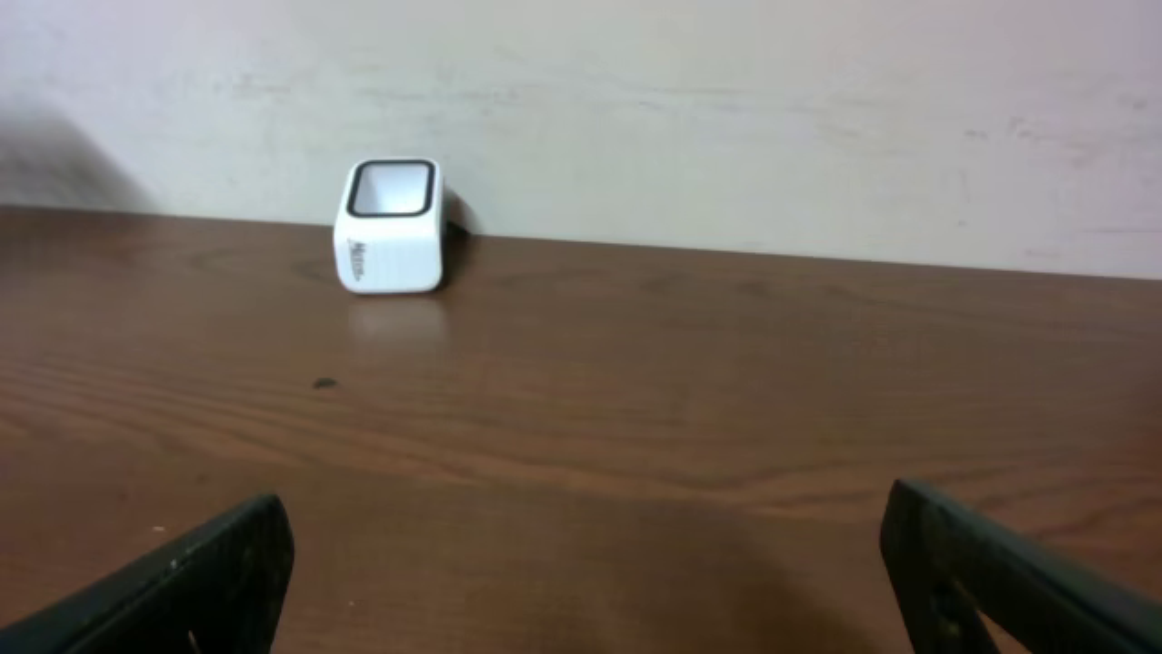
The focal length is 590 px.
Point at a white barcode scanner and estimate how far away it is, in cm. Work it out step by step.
Location: (389, 224)
Edges: (334, 226), (443, 226)
Span in the image = 443 - 334 = 109 px
Physical span ≈ 8.7 cm
Distance = focal length · physical span / span in the image = 590 · 8.7 / 109 = 47.1 cm
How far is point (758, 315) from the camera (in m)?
0.487
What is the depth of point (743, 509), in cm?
30.9
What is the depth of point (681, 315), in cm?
48.5
